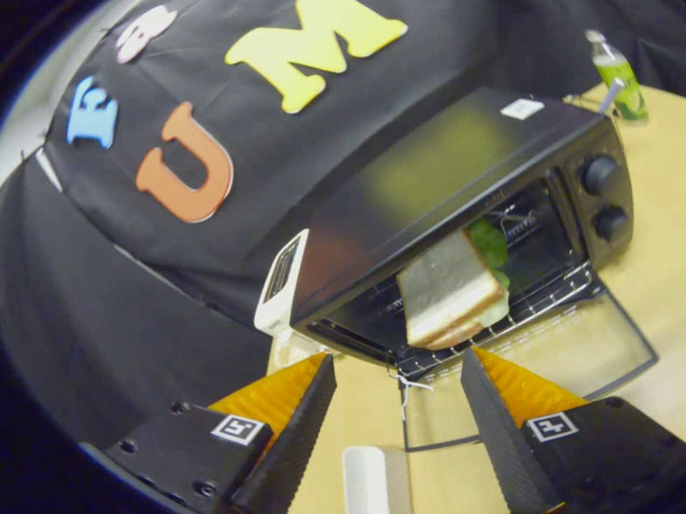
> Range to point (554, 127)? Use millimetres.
137 mm
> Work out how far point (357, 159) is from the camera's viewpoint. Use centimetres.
57.3 cm
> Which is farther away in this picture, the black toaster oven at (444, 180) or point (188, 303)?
point (188, 303)
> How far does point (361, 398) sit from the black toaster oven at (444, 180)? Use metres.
0.335 m
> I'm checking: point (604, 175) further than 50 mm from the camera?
yes
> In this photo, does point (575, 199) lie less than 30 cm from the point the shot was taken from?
yes
